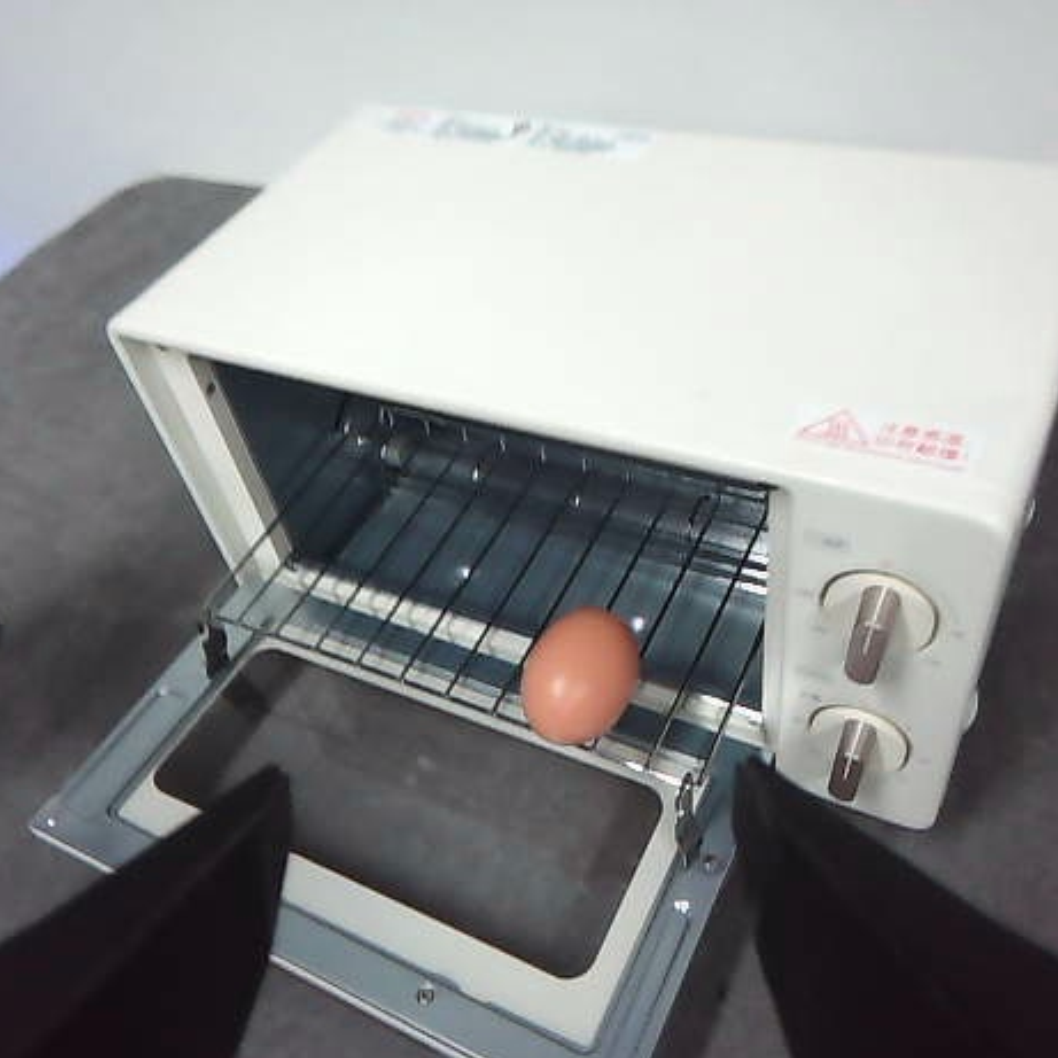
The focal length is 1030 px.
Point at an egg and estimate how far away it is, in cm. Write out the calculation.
Position in the image: (579, 675)
Opposite edges: (580, 609), (580, 742)
Size in pixels = 742 - 609 = 133 px
Actual size ≈ 5.7 cm
Distance from the camera = focal length · actual size / size in pixels = 1030 · 5.7 / 133 = 44.1 cm
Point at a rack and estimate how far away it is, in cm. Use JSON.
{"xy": [423, 545], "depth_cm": 59.0}
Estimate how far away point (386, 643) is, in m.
0.532
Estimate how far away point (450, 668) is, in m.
0.513
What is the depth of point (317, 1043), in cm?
42.1
